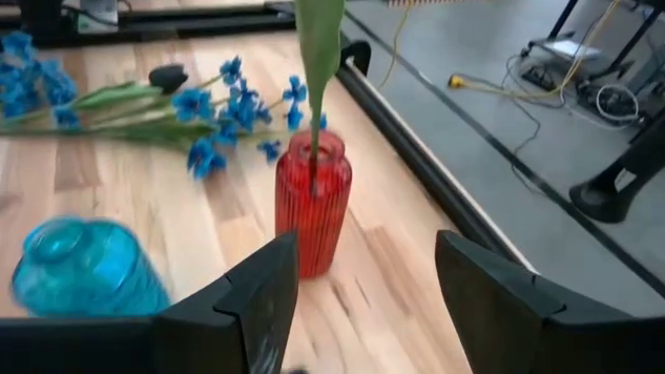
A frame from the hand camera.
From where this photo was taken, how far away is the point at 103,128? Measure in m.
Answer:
0.387 m
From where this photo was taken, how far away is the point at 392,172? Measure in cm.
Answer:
40.0 cm
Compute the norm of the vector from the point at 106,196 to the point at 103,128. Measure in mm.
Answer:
104 mm
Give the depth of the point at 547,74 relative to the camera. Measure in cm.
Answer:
275.1 cm
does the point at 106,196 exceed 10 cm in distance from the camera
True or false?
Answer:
true
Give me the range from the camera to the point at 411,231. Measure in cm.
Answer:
34.4 cm
